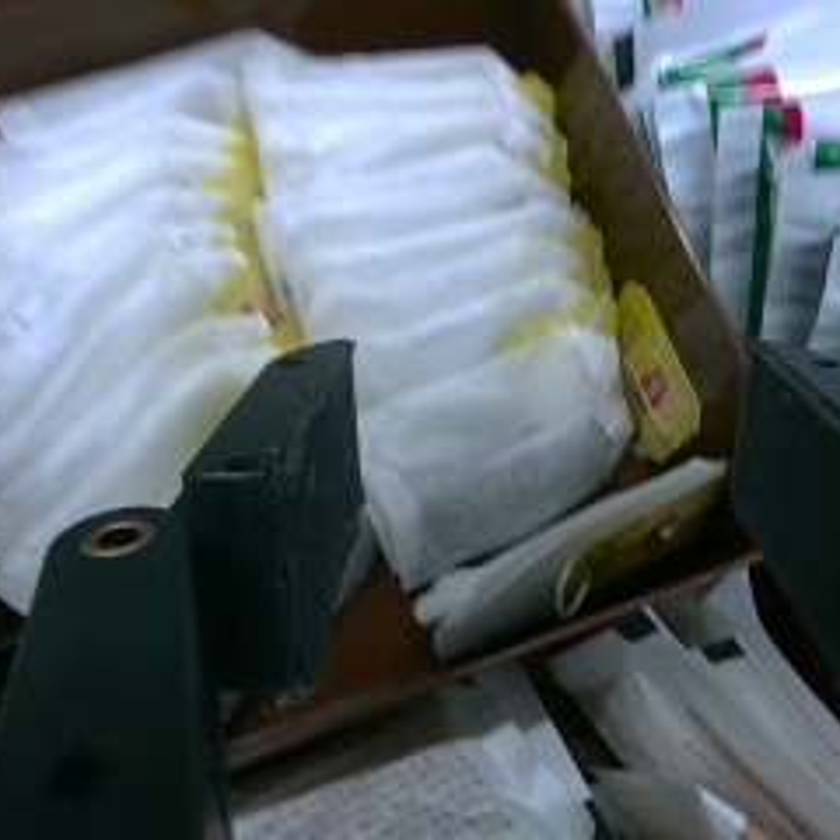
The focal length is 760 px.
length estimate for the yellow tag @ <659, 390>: 0.03 meters
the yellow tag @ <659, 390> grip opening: 0.01 meters
